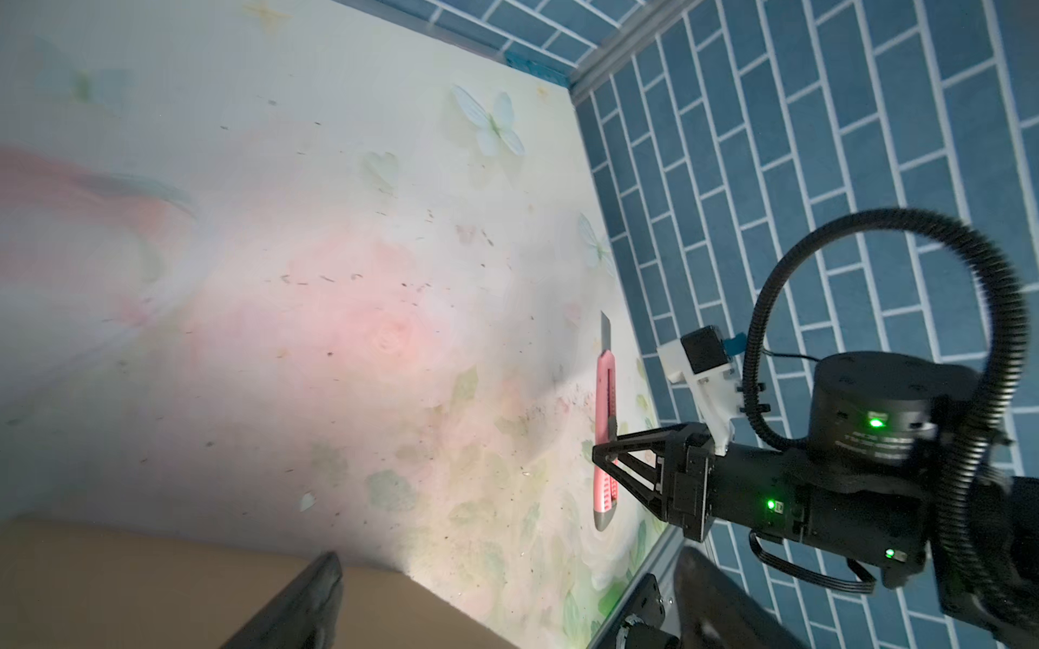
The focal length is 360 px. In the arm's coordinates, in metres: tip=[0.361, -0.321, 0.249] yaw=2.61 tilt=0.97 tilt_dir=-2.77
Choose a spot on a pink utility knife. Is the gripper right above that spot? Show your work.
Pink utility knife: pixel (604, 485)
Going straight down, the gripper lands at: (280, 494)
Error right in the picture ≈ 0.237 m
Error up in the picture ≈ -0.002 m
Picture right, in the arm's axes = (cos(yaw), sin(yaw)) = (cos(2.61), sin(2.61)) = (-0.862, 0.507)
Picture up, in the arm's axes = (-sin(yaw), cos(yaw)) = (-0.507, -0.862)
Move = error right × picture right + error up × picture up = 0.237 × (-0.862, 0.507) + (-0.002) × (-0.507, -0.862) = (-0.203, 0.122) m
New position = tip + move = (0.361, -0.321) + (-0.203, 0.122) = (0.158, -0.199) m
Distance to move = √((-0.203)² + 0.122²) = 0.237 m
Lined up (within 0.02 m)? 0.237 ≥ 0.02, so no
